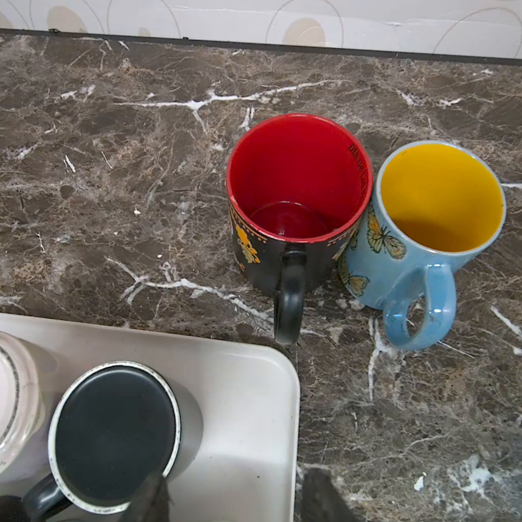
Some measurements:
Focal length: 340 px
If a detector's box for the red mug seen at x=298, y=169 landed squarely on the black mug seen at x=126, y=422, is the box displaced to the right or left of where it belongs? left
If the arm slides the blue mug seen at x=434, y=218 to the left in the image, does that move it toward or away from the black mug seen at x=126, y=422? toward
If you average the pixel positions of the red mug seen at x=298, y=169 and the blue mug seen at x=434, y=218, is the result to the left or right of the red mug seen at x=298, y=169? right
